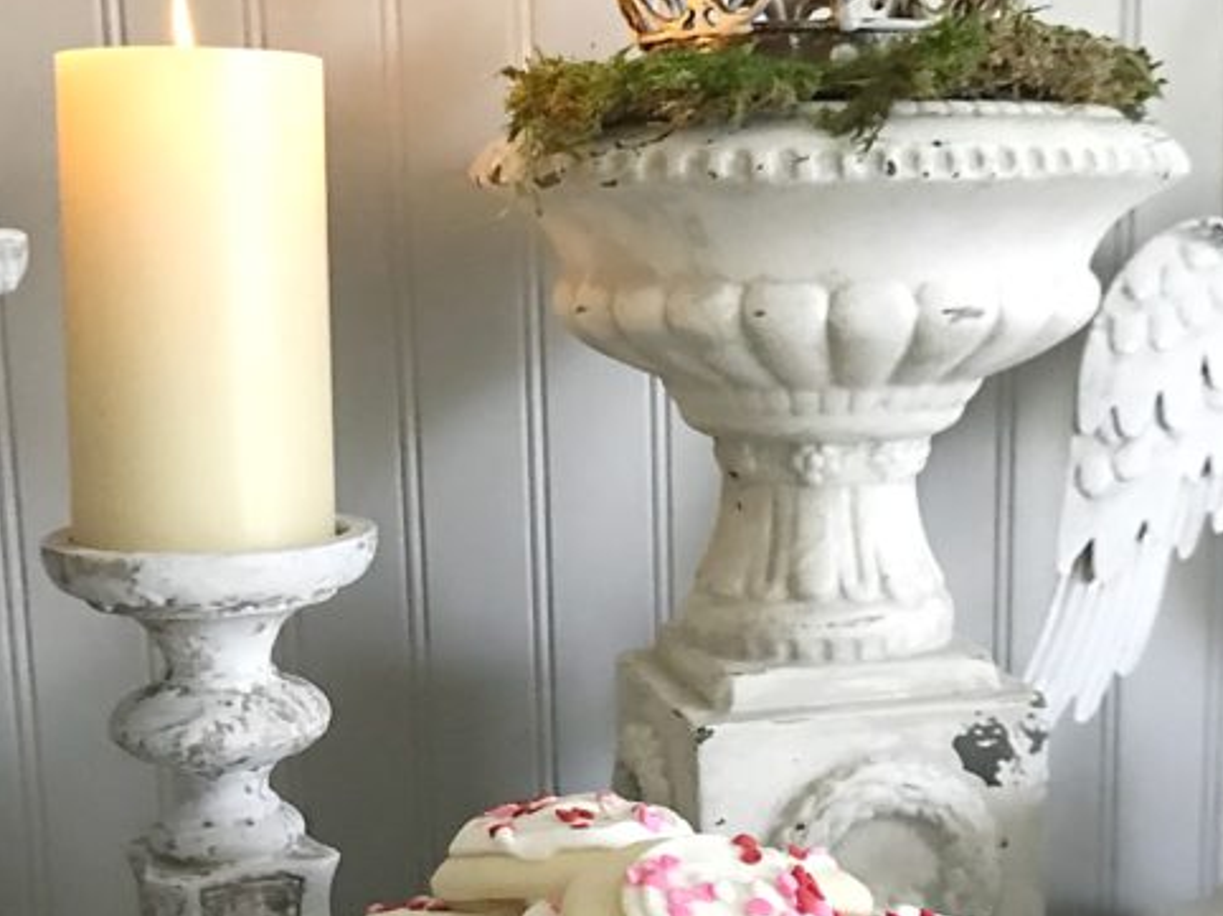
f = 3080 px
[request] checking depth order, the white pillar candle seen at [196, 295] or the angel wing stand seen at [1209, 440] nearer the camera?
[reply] the white pillar candle
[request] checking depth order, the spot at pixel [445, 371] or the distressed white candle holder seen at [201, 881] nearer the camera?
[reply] the distressed white candle holder seen at [201, 881]
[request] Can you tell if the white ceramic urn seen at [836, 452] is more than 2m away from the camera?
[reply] no
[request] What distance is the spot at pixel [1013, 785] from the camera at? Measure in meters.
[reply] ~1.001m
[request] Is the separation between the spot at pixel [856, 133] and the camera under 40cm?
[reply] no
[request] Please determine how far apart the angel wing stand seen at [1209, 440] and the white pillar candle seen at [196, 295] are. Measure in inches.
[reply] ~14.5in
